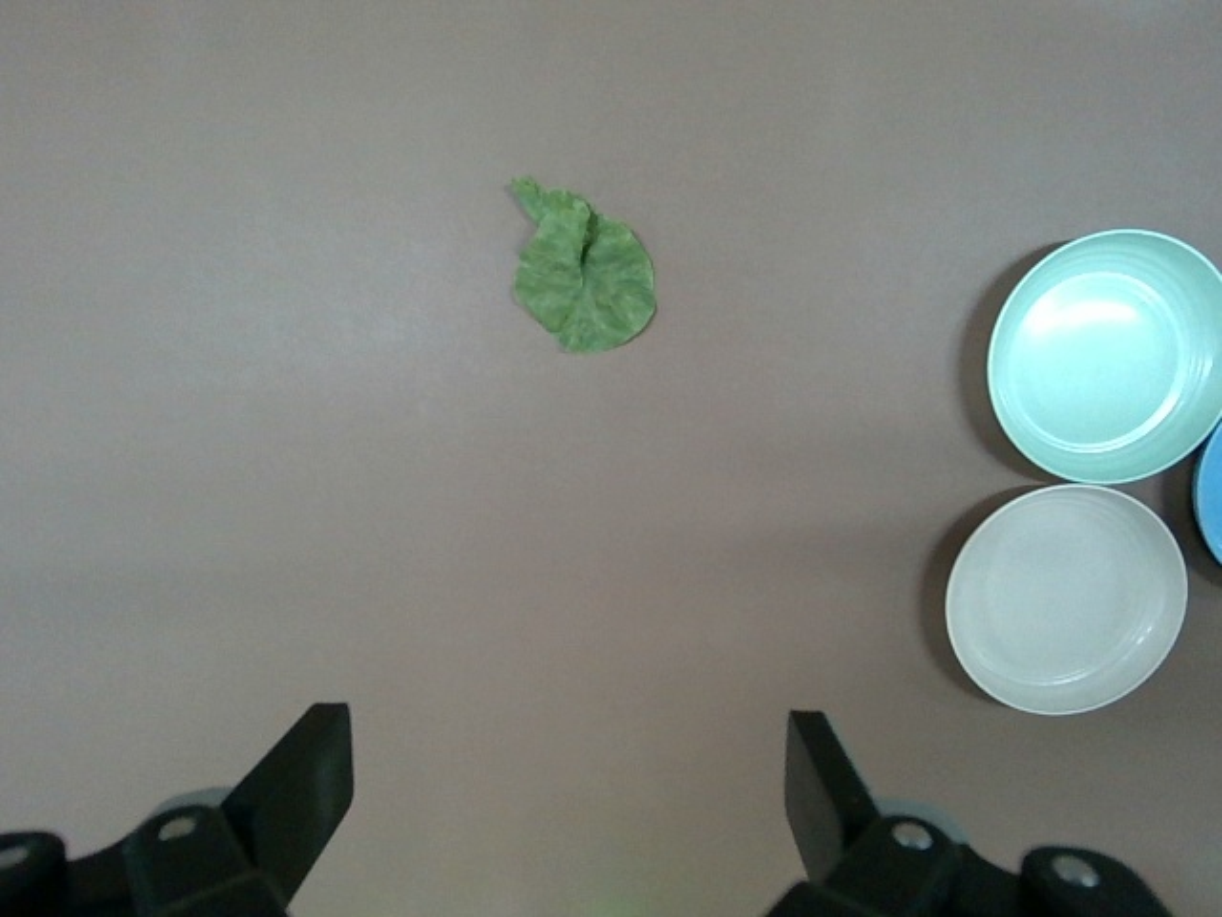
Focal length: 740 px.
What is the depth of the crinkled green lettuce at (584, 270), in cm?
57.1
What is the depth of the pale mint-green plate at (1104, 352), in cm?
58.0
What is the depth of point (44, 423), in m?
0.618
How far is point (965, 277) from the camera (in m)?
0.593
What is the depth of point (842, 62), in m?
0.571
